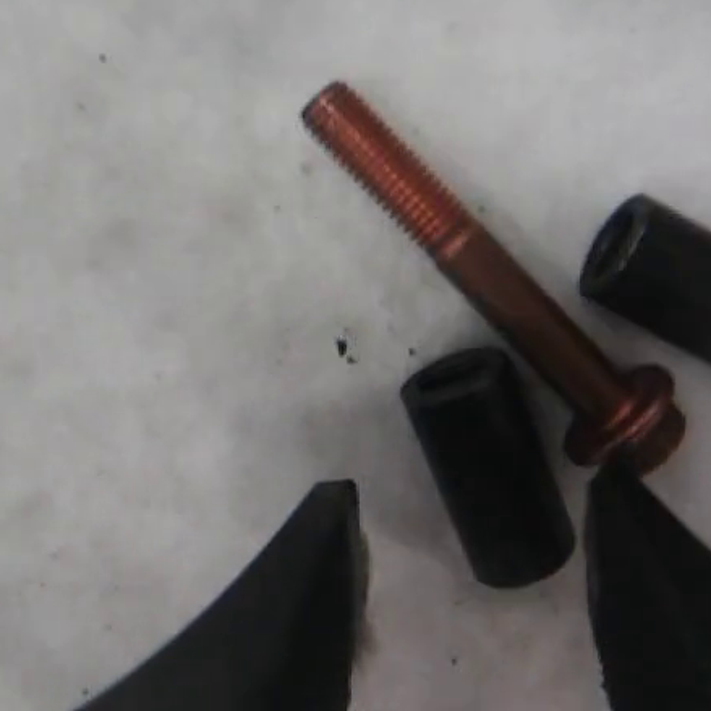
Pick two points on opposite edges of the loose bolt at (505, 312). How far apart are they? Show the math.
Real size: about 6.1 cm
Edge pixels: (332, 156), (666, 457)
Apparent size = sqrt((666 - 332)^2 + (457 - 156)^2) = 450 px
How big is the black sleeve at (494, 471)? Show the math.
Real size: about 3.4 cm
Edge pixels: (447, 354), (538, 580)
Apparent size = sqrt((538 - 447)^2 + (580 - 354)^2) = 244 px
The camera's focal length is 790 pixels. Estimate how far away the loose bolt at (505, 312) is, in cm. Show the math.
Depth = focal length * real size / apparent size = 790 * 6.1 / 450 = 10.7 cm
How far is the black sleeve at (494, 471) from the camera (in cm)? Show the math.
Depth = focal length * real size / apparent size = 790 * 3.4 / 244 = 11.0 cm
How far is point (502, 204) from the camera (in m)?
0.109
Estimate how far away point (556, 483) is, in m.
0.124
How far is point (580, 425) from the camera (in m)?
0.113
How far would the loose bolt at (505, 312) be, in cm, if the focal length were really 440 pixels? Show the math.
Depth = focal length * real size / apparent size = 440 * 6.1 / 450 = 6.0 cm
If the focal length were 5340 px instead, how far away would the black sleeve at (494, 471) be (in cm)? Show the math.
Depth = focal length * real size / apparent size = 5340 * 3.4 / 244 = 74.4 cm
